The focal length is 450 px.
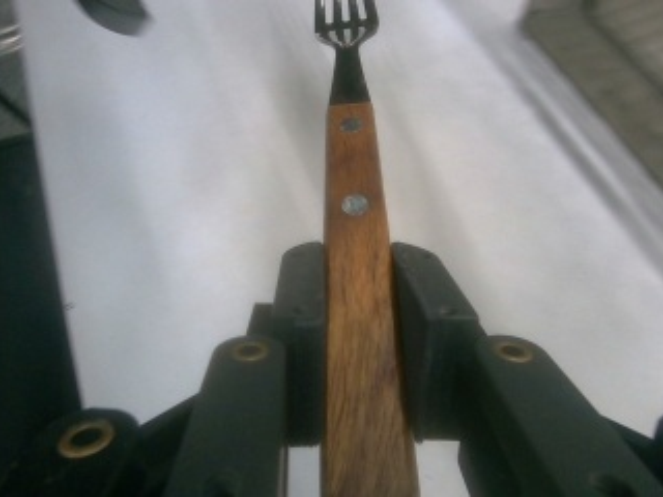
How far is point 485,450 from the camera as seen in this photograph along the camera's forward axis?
0.064 metres

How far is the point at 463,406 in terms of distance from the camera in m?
0.072

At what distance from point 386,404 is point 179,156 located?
163 millimetres

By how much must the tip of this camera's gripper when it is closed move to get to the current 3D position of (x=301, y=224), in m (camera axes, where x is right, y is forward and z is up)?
(-0.017, 0.073, 0.016)

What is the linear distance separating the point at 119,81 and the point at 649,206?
9.64 inches

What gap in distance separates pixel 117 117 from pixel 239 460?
0.201m

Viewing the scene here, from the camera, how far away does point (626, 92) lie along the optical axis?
18.6 cm

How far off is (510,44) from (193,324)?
20.0 cm

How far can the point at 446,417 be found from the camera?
0.239ft

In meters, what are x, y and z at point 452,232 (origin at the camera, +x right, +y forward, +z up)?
(0.049, 0.184, 0.006)

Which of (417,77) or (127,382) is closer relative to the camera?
(127,382)

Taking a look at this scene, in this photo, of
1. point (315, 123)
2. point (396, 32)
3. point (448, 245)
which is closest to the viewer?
point (448, 245)

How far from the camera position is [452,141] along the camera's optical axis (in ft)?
0.662

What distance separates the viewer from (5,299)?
0.648ft

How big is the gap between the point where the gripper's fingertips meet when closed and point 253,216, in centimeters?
8.5

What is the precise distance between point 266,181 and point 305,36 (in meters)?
0.087

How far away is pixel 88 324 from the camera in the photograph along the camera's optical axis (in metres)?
0.167

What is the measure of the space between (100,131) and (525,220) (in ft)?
0.627

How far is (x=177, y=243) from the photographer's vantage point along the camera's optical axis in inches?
7.13

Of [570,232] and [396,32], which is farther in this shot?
[396,32]

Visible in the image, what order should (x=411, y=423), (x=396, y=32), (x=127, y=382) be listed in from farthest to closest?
(x=396, y=32) > (x=127, y=382) > (x=411, y=423)

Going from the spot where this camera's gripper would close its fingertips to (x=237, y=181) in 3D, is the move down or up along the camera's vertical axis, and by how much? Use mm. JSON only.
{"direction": "up", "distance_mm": 36}

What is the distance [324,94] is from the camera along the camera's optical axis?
0.212 m

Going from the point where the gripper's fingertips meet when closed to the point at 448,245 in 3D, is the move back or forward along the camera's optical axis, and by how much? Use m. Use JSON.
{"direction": "forward", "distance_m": 0.070}

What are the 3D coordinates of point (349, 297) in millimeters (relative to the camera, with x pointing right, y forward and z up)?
(3, 76, -8)

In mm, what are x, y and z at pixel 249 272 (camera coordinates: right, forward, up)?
(-32, 176, -9)

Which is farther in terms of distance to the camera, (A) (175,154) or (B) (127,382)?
(A) (175,154)
